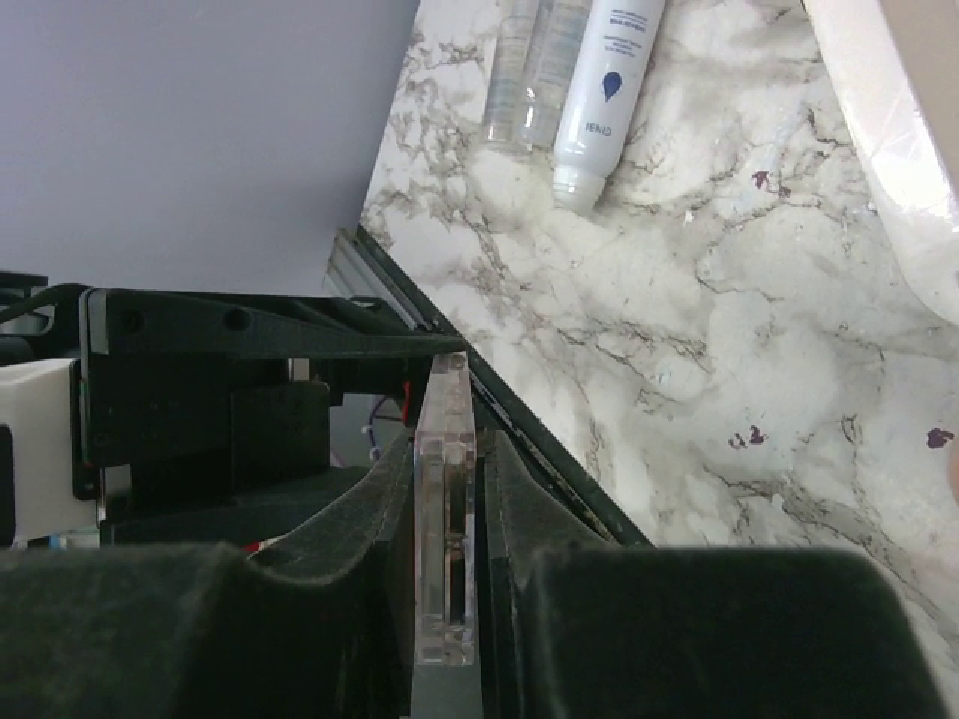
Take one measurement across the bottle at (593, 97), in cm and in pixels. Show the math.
Physical size ≈ 4.3 cm
Edge pixels: (570, 91), (634, 110)
Size in pixels = √((634 − 570)² + (110 − 91)²) = 67 px
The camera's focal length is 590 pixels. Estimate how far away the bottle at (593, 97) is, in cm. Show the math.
Depth = focal length × physical size / size in pixels = 590 × 4.3 / 67 = 37.9 cm
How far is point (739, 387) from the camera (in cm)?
31.3
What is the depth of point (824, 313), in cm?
27.8
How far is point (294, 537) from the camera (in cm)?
8.1
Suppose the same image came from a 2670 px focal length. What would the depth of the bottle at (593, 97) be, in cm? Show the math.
Depth = focal length × physical size / size in pixels = 2670 × 4.3 / 67 = 171.4 cm
